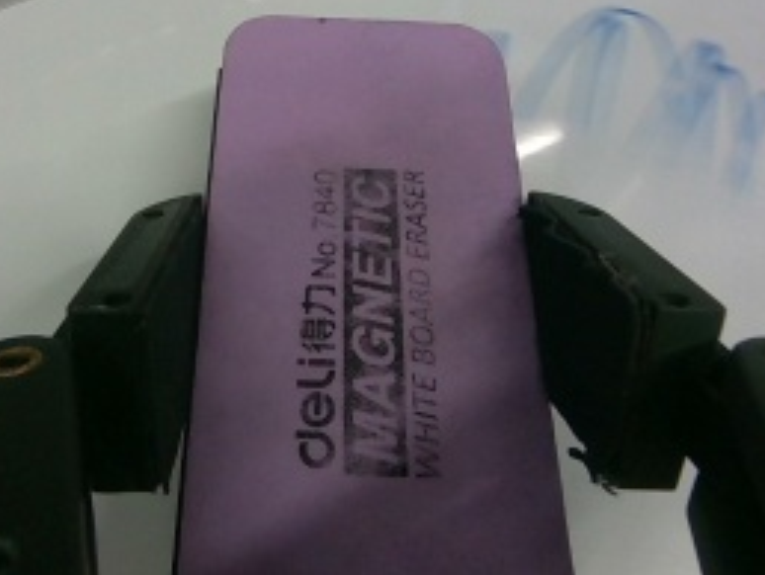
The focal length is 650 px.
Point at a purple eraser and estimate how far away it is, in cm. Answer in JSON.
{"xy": [369, 457], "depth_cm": 7.6}
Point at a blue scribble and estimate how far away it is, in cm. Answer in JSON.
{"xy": [707, 102], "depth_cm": 14.4}
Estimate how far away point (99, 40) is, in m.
0.153
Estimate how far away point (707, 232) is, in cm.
13.1
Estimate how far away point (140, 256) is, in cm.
7.8
